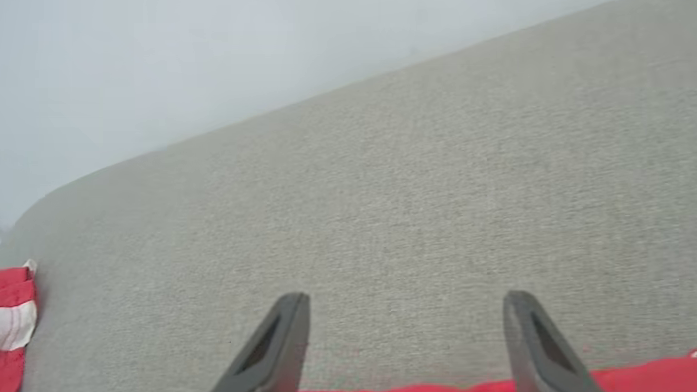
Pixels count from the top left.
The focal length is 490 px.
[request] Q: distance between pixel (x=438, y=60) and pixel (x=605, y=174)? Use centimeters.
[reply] It comes to 20.7 cm.
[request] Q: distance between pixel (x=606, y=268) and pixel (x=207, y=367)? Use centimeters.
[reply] It comes to 22.5 cm.
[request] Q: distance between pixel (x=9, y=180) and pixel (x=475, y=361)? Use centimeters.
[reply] It comes to 95.3 cm.
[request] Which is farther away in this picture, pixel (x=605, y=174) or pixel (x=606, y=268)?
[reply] Pixel (x=605, y=174) is further.
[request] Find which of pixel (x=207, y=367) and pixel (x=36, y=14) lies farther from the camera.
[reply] The more distant is pixel (x=36, y=14).
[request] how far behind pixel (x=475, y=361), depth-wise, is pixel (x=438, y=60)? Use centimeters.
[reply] The gap is 20.2 cm.
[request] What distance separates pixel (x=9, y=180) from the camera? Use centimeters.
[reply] It's 91.8 cm away.
